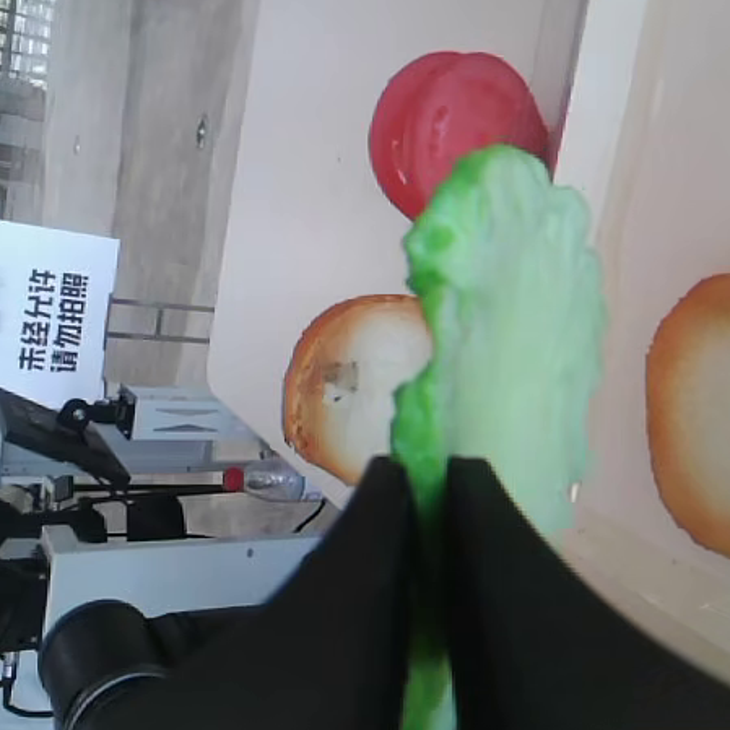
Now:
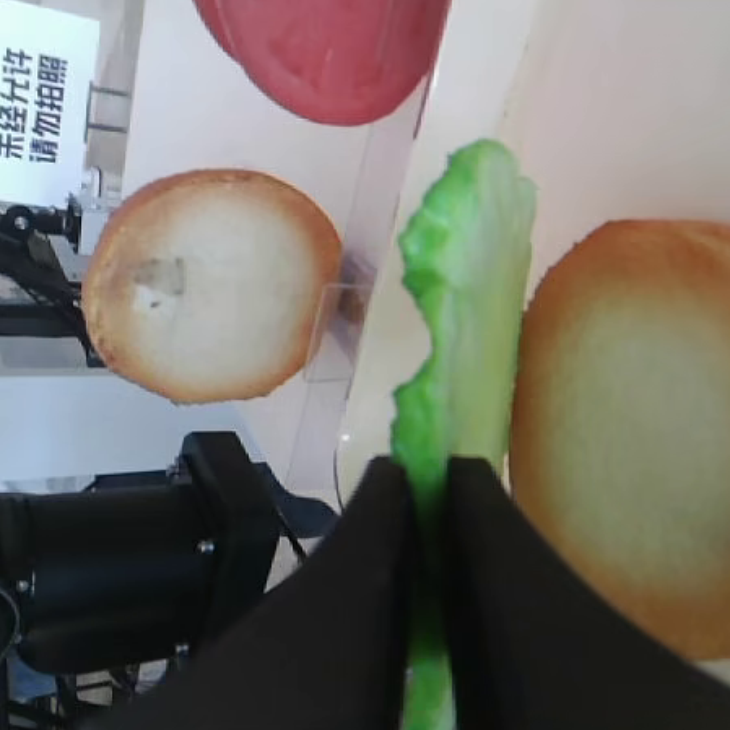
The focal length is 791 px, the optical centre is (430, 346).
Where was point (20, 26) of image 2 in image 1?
[46, 249]
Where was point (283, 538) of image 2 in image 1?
hidden
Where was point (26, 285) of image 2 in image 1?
[88, 470]
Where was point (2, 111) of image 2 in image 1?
[26, 327]
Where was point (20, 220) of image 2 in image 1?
[78, 411]
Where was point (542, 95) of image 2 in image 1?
[629, 212]
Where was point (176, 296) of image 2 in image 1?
[351, 392]
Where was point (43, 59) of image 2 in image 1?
[66, 276]
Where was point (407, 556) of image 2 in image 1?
on the gripper
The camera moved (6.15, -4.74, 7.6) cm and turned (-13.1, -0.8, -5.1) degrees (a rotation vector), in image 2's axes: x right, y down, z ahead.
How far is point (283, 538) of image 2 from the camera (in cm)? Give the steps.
Match in image 1: hidden, so can't triangulate
Estimated depth ~ 44.6 cm
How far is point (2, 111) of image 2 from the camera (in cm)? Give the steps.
Match in image 1: (26, 327)
Lens distortion: small
Corrected for the turn = (26, 327) rotated by (13.1, 0.8, 5.1) degrees = (37, 106)
Parallax in x = 37 - 2 = 35 px
Pixels from centre = 37 - 430 = -393 px
Depth = (focal length * move right - pixels from centre * move ahead) / parallax = (791 * 6.15 - (-393) * 7.6) / 35 = (4864.65 - (-2986.8)) / 35 = 7851.45 / 35 = 224.3 cm
